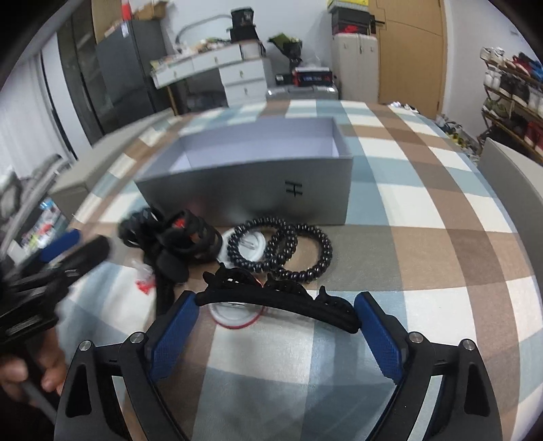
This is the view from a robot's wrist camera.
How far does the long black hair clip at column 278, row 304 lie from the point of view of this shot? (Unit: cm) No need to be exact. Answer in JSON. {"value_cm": 11}
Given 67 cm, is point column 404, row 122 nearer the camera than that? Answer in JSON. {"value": true}
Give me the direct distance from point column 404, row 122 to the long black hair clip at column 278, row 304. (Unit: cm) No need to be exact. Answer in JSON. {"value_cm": 45}
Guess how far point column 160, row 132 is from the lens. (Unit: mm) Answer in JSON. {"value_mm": 441}
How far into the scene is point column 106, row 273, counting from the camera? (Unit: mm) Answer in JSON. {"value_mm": 169}
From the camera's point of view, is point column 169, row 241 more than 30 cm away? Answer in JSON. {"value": false}
